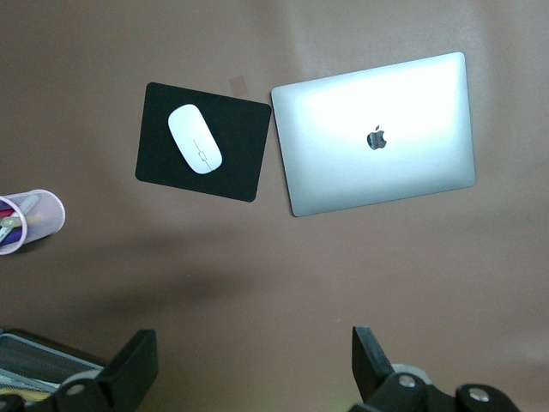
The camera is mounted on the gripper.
how much distance between gripper fingers and the silver-grey laptop at [378, 135]
A. 0.44 meters B. 0.25 meters
A
